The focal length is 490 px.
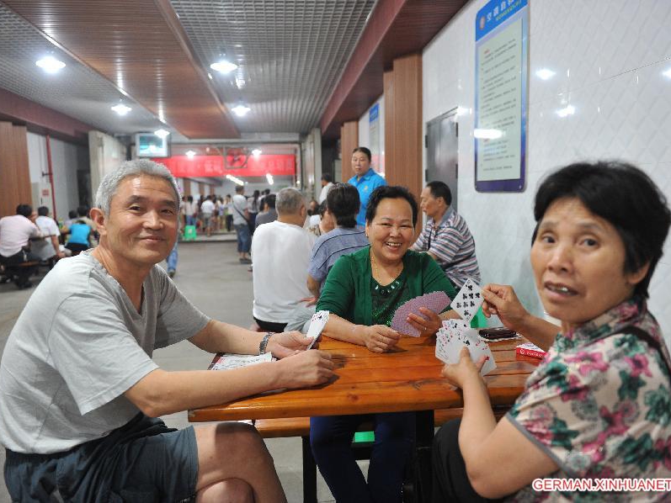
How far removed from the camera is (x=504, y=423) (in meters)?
0.93

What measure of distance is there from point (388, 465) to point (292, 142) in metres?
14.7

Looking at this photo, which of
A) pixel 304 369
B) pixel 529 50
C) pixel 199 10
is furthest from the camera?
pixel 199 10

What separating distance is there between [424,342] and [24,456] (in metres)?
1.25

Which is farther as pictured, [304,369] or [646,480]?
[304,369]

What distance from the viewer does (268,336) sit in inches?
69.6

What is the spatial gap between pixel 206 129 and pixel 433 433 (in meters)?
12.2

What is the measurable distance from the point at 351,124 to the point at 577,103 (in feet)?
25.9

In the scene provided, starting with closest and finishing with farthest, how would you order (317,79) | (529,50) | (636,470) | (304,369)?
(636,470) → (304,369) → (529,50) → (317,79)

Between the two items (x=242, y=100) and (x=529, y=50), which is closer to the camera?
(x=529, y=50)

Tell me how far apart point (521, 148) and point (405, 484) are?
7.43 ft

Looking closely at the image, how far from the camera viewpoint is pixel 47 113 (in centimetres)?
1052

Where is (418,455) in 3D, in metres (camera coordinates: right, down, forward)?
(0.25, 0.62, 1.48)

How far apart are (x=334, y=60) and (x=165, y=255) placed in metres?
6.24

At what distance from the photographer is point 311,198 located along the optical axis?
583 inches

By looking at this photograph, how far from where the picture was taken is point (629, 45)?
6.85 feet

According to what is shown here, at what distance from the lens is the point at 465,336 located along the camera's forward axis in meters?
1.36

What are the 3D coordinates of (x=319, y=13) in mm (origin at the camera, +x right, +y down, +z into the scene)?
(-167, -2502, 5152)

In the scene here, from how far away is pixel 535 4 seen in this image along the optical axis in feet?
9.51

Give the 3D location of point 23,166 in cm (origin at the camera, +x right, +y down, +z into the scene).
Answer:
(-615, -168, 977)

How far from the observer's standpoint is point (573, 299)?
0.94 m

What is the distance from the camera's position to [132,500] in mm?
1292
